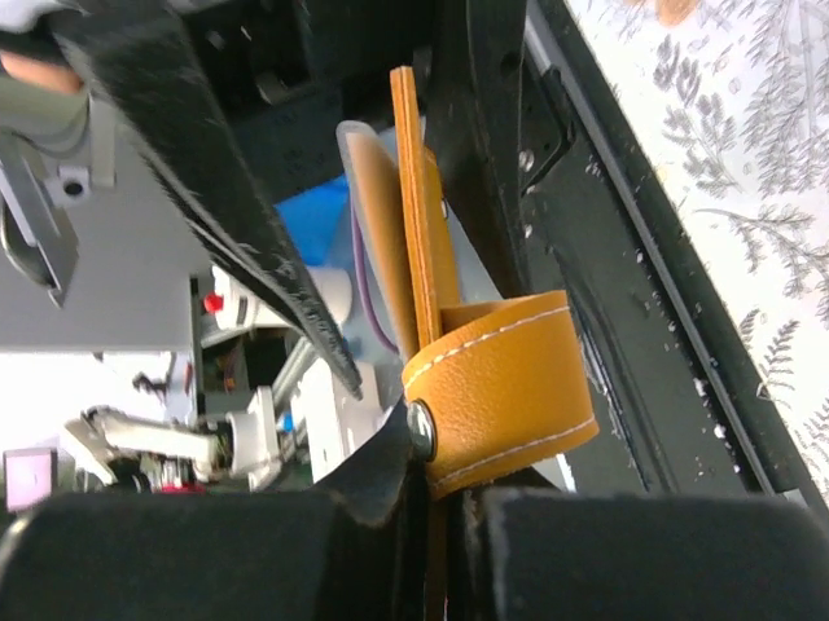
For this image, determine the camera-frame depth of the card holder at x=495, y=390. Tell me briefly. Around 93 mm.
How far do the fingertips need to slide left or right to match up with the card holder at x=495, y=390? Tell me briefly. It comes to 10 mm right.
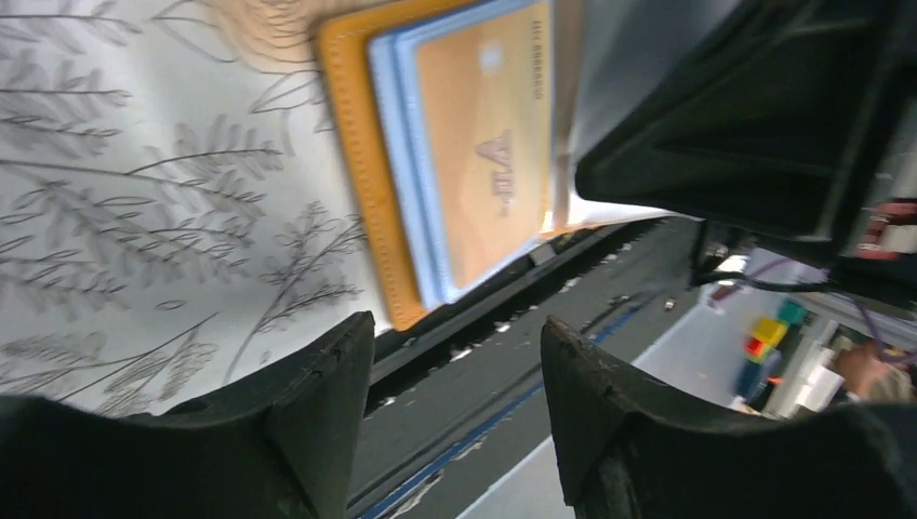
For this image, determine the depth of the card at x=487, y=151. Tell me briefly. Around 154 mm.
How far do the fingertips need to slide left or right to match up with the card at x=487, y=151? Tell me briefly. It comes to 11 mm right.
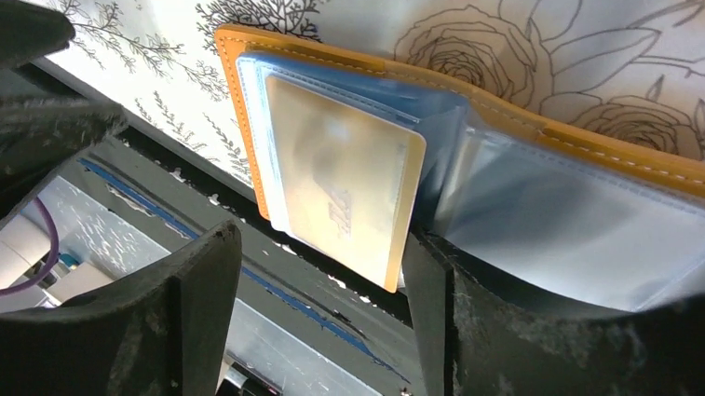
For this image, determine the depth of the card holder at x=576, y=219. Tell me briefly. Around 102 mm.
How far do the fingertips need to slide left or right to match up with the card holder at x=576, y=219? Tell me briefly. It comes to 66 mm right.
